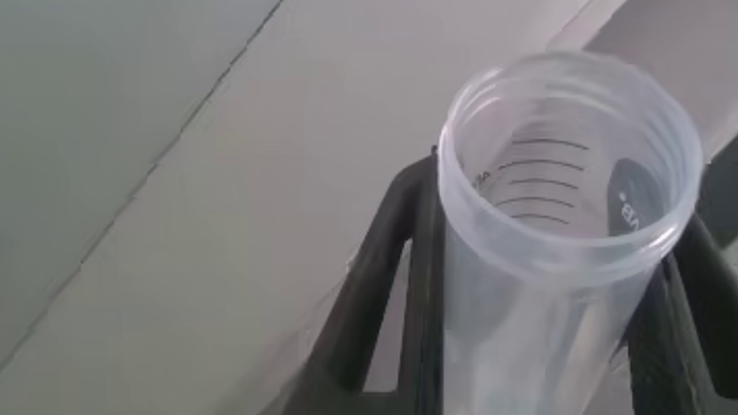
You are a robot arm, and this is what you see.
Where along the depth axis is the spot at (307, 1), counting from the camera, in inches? 36.5 inches.
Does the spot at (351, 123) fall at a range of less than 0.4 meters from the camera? No.
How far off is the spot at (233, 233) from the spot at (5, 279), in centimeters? 42.8 centimeters.
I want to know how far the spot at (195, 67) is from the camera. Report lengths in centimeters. 99.4 centimeters.
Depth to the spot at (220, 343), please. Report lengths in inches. 35.2 inches.
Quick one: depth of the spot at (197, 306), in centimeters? 94.4 centimeters.
